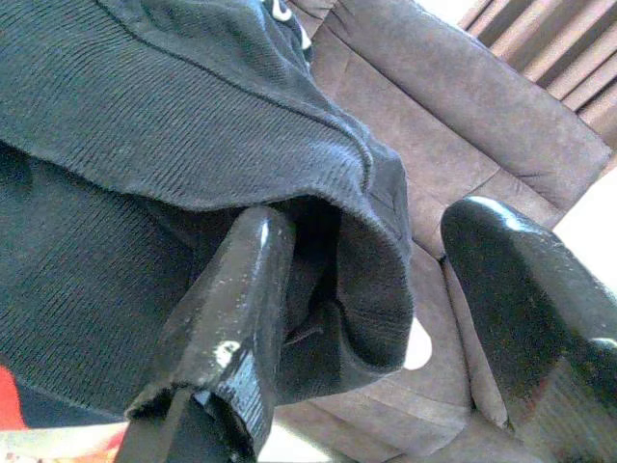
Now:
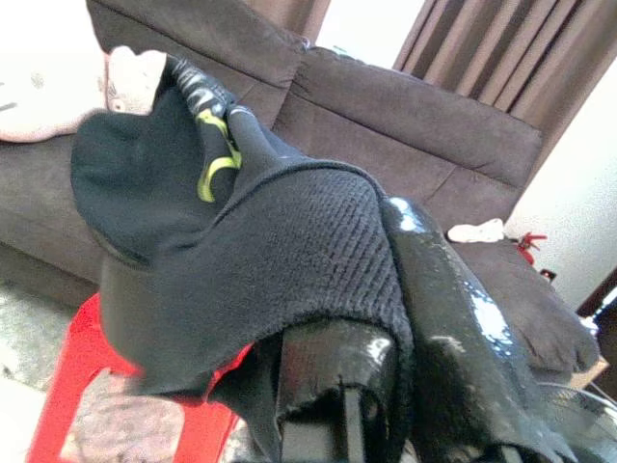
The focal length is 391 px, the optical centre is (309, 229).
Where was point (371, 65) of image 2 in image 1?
[434, 15]
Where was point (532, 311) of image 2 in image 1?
hidden
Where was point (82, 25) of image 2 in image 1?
out of view
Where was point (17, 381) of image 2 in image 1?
out of view
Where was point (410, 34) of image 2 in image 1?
out of view
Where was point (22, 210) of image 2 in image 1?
out of view
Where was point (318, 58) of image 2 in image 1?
out of view
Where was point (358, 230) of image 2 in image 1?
moved
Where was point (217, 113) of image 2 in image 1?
moved
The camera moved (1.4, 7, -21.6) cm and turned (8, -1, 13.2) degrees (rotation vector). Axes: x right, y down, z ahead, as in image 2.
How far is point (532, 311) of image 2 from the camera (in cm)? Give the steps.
In image 1: hidden, so can't triangulate
Depth by eye: about 93.8 cm
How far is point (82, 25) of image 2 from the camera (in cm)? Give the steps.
In image 1: out of view, so can't triangulate
Depth by eye: about 95.5 cm
